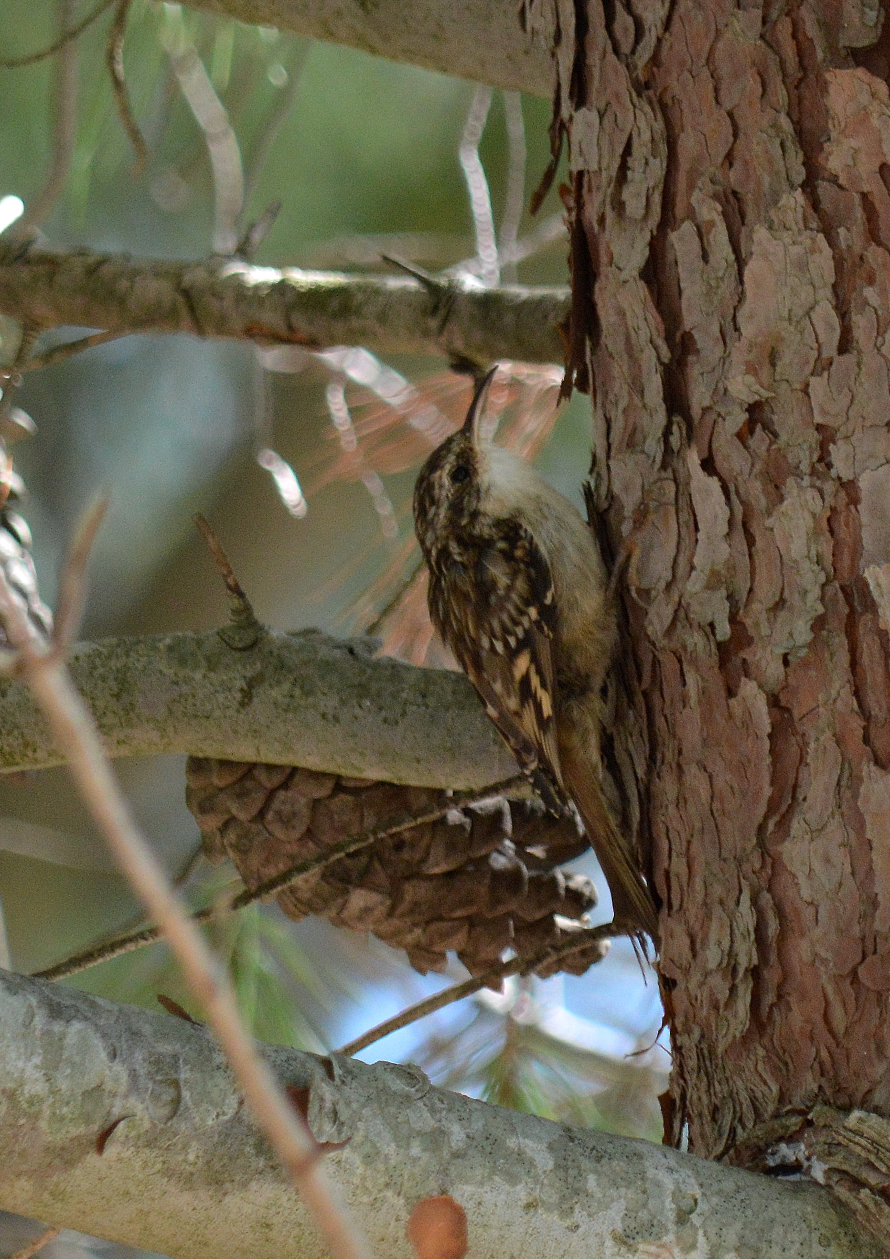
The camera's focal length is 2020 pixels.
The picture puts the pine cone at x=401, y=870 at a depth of 437 millimetres.
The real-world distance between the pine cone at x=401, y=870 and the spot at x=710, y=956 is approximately 93 millimetres.
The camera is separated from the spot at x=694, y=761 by 371 millimetres.
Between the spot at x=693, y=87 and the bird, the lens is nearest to the spot at x=693, y=87.
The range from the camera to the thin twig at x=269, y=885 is 399 millimetres.
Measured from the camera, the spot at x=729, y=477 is 373 millimetres away.
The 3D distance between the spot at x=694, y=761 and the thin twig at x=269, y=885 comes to 89 millimetres.
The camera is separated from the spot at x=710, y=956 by 365 millimetres.
